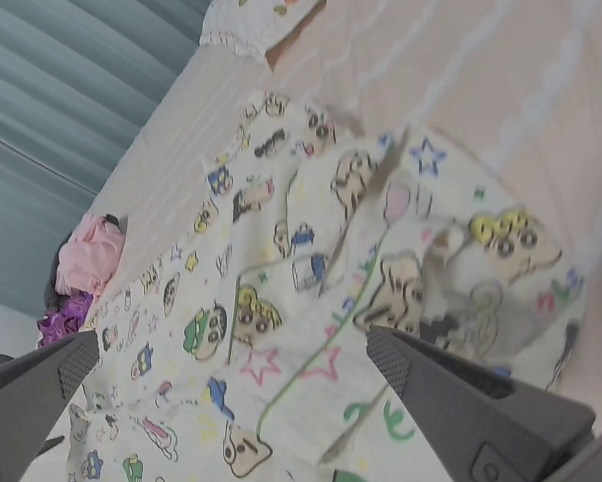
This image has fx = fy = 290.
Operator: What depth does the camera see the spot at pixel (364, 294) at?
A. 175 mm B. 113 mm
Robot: A.
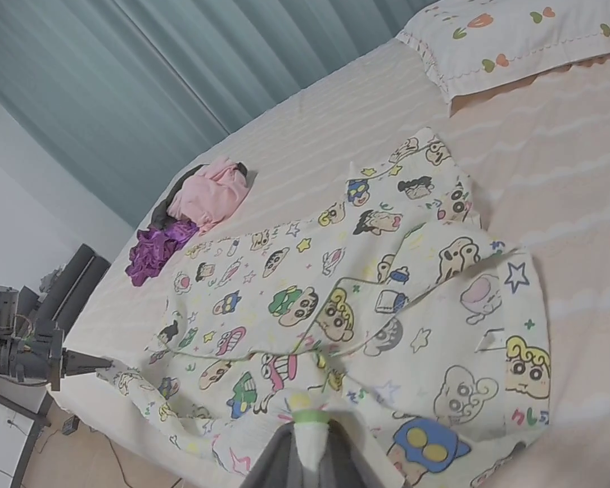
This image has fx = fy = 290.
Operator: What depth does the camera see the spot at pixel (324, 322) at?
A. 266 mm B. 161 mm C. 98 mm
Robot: A.
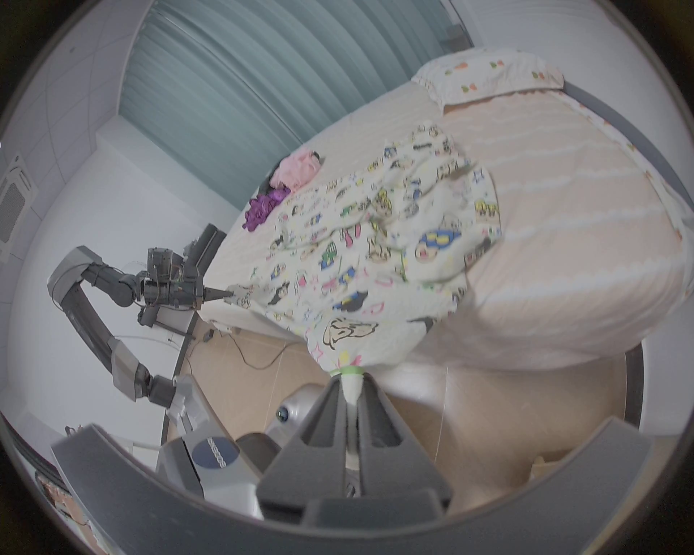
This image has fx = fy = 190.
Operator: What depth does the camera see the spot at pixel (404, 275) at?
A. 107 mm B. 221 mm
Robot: B.
